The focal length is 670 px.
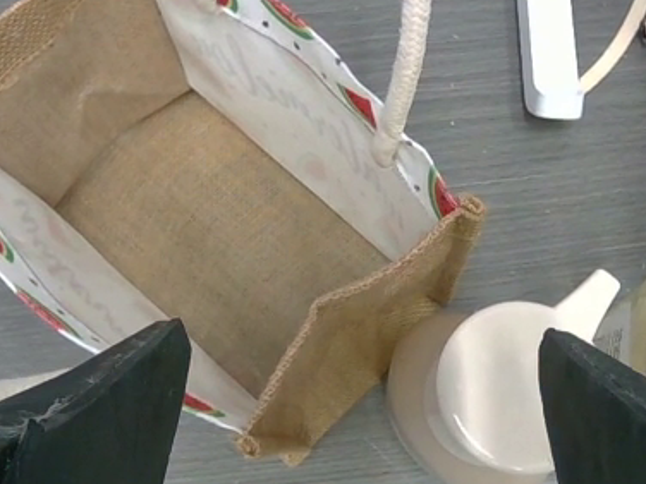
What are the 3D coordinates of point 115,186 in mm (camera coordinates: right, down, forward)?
(-128, -34, 428)

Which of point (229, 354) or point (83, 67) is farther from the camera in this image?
point (229, 354)

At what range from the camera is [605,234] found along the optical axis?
400 millimetres

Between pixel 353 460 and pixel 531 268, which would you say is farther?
pixel 531 268

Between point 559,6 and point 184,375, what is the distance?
0.370 metres

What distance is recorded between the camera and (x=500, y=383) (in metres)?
0.180

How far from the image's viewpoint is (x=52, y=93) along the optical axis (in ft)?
1.141

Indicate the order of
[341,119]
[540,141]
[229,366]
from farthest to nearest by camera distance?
[540,141], [229,366], [341,119]

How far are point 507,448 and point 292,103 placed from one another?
0.748ft

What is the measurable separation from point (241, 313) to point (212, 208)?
6.8 centimetres

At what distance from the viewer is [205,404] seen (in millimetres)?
261

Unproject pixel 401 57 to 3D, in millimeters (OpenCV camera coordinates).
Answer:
(27, -64, 235)

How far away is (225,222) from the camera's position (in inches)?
16.38

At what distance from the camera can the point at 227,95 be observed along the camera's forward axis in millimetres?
393

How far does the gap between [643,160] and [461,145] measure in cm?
11.5

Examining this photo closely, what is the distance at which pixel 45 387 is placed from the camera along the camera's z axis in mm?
106

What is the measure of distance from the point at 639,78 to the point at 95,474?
1.407 ft

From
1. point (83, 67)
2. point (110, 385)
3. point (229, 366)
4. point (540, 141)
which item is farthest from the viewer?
point (540, 141)

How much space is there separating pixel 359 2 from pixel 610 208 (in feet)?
0.700

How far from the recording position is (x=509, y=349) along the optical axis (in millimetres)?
183

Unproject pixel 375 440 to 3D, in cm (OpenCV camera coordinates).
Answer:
(3.0, 11.2, 37.5)

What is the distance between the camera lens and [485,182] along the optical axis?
0.415m

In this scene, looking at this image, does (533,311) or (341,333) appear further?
(341,333)
